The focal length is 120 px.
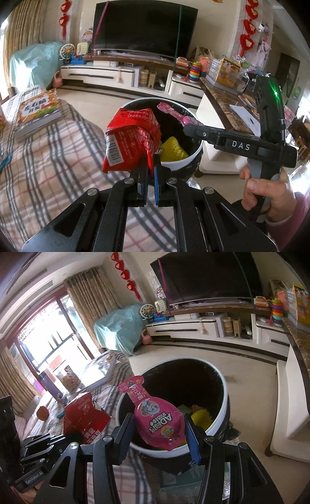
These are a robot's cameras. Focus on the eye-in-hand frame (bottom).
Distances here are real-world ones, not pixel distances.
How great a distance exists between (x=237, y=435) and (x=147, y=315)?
1932 millimetres

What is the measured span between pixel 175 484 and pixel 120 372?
406 mm

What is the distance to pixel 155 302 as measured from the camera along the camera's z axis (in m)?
1.48

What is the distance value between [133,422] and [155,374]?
0.592 ft

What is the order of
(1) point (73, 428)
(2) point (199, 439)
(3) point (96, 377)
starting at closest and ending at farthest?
(2) point (199, 439), (1) point (73, 428), (3) point (96, 377)

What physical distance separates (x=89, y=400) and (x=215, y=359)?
1118 millimetres

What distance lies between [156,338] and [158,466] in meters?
1.92

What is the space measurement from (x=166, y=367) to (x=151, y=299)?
2.03 m

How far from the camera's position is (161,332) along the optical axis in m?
1.61

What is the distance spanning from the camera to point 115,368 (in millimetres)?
438

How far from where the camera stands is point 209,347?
118.7 centimetres

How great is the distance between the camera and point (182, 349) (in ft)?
4.51

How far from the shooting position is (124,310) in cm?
178.7

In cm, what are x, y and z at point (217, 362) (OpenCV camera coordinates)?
(54.2, -21.0, 96.9)

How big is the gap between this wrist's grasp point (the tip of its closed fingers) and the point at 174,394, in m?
0.17

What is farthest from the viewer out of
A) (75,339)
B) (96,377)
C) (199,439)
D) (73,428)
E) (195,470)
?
(75,339)

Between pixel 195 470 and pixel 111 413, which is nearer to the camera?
pixel 111 413

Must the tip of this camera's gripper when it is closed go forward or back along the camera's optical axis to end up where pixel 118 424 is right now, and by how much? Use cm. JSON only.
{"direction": "forward", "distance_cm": 6.4}

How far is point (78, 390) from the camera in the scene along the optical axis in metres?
0.39

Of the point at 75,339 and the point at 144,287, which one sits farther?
the point at 75,339

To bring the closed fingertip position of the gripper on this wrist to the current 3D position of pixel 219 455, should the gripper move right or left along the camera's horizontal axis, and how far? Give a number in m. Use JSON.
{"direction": "right", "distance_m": 0.037}

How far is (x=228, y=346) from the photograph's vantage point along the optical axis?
1.05m

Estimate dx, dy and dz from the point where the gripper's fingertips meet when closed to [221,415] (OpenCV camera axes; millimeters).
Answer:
(81, 2, 3)

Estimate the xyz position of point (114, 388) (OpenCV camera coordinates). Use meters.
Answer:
(-0.121, 0.008, 0.318)

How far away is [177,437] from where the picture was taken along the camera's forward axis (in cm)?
10.3

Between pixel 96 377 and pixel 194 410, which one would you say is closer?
pixel 194 410

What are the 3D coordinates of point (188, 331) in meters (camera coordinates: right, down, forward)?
(0.359, -0.637, 1.280)
